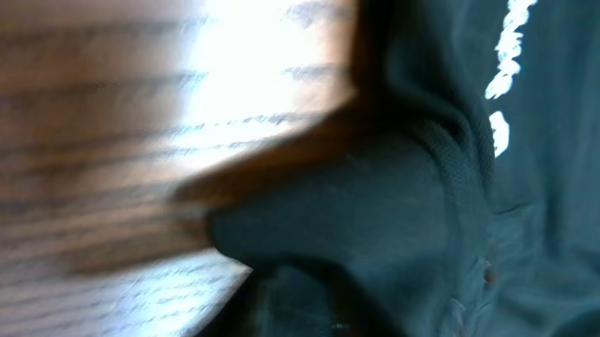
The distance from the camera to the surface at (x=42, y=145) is 0.076 m.
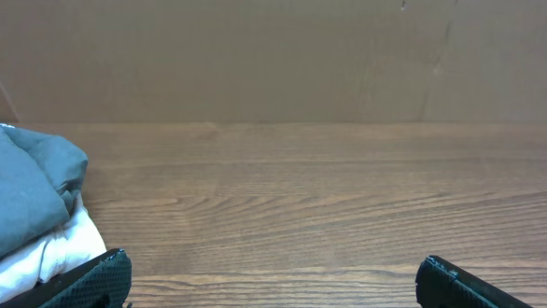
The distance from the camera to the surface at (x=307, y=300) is 0.270 m.
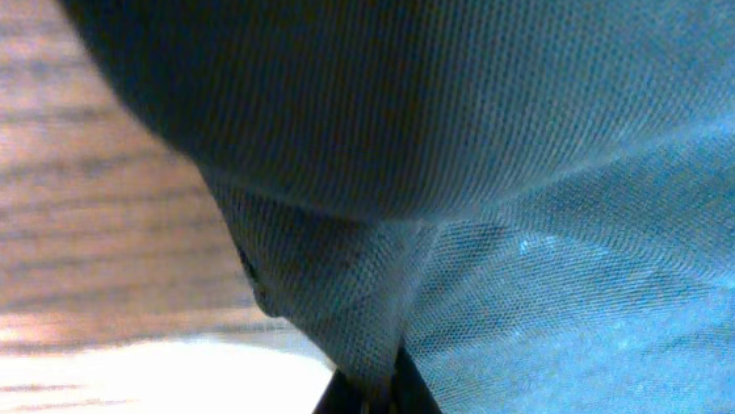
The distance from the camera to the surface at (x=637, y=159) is 0.082 m.
